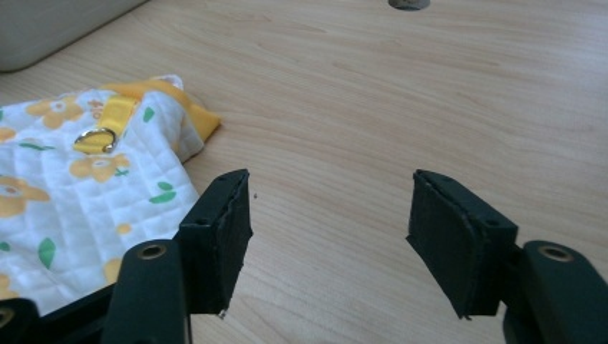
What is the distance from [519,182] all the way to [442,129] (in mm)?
63

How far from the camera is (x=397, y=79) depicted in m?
0.279

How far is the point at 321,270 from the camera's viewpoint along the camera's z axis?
0.576 ft

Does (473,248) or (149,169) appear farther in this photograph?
(149,169)

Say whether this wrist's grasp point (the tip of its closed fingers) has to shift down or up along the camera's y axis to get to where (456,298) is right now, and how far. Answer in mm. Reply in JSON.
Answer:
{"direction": "down", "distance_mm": 24}

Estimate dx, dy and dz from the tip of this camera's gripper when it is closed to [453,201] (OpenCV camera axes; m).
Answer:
(0.030, 0.001, -0.033)

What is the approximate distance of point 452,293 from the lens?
7.7cm

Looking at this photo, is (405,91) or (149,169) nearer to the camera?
(149,169)

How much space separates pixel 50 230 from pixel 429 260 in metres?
0.172

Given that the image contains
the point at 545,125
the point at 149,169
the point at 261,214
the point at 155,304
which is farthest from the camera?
the point at 545,125

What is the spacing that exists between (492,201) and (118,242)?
21.7cm

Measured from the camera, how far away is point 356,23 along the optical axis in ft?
1.140

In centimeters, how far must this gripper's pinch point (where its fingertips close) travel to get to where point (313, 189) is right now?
9.9

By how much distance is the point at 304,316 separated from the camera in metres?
0.161

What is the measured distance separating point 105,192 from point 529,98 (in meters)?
0.312

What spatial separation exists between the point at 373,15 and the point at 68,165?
1.088 ft

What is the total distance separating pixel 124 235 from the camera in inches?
6.28

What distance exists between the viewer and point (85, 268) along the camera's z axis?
148mm

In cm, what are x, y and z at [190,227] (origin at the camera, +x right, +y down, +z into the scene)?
(-2.5, 1.2, 6.7)

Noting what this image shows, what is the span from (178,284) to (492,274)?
66 mm

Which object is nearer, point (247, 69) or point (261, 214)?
point (261, 214)

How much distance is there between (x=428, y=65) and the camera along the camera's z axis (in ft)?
0.953

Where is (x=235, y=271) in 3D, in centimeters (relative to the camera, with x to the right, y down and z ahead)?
(-1.8, 2.6, 8.2)

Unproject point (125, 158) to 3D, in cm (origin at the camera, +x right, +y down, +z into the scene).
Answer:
(-10.4, -0.8, 18.1)

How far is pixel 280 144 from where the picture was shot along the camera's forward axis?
24.0 cm

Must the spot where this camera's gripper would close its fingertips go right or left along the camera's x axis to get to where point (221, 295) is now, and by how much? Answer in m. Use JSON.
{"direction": "left", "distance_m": 0.028}

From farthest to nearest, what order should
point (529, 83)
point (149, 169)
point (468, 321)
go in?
point (529, 83) > point (149, 169) > point (468, 321)
